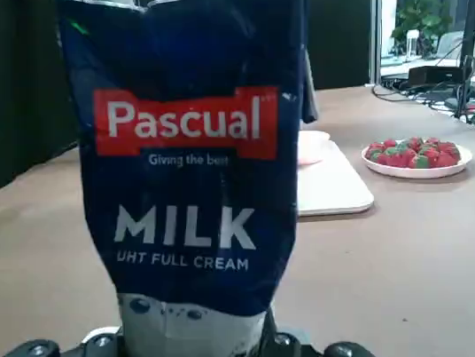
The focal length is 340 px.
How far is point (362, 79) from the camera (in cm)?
168.3
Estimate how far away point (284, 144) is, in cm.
8.0
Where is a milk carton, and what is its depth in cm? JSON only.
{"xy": [194, 196], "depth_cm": 8.6}
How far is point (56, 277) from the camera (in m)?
0.44
